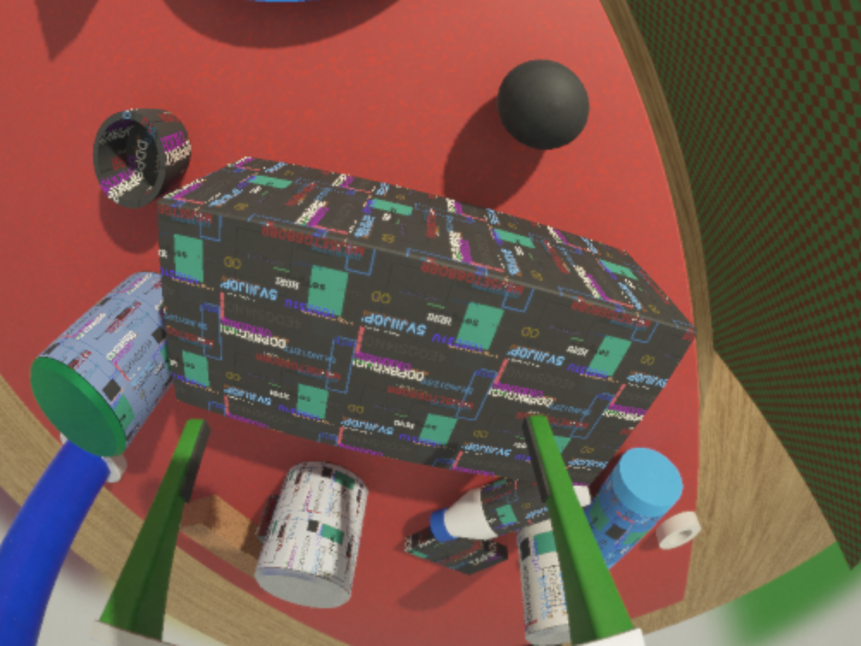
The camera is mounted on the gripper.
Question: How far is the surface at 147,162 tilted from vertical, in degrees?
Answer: 90

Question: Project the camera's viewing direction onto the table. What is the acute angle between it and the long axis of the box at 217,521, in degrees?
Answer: 34

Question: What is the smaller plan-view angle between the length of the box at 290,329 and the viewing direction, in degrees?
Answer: 77

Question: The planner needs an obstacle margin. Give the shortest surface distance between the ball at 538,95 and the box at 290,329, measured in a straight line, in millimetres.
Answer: 40

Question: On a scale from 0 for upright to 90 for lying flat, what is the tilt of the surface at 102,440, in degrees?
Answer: 90

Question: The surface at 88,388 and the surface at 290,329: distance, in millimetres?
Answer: 117

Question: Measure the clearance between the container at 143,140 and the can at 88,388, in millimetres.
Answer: 56

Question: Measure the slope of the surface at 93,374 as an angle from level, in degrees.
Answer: 89

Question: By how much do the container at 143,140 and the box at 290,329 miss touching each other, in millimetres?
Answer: 35

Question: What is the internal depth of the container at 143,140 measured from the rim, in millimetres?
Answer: 25

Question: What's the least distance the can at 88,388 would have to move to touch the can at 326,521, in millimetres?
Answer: 129

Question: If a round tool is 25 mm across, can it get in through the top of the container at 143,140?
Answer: Yes.

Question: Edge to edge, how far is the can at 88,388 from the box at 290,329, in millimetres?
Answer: 30

